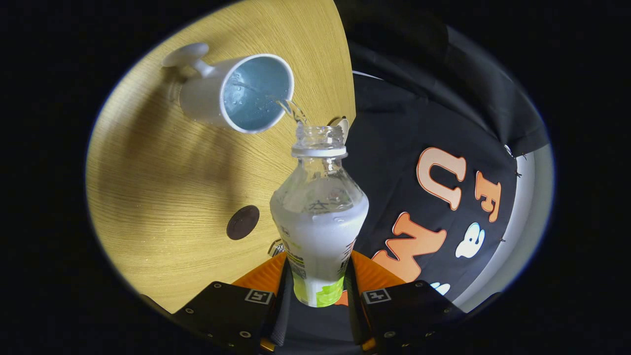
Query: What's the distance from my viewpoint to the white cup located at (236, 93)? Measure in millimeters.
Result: approx. 145mm
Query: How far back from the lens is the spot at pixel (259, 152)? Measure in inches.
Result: approx. 11.4in
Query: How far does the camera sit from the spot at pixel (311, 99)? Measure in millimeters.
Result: approx. 339mm
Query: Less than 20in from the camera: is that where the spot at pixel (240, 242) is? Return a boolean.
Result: true
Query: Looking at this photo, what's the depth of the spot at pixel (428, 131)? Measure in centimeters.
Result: approx. 68.7cm
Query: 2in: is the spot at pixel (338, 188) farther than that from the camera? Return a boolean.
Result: true
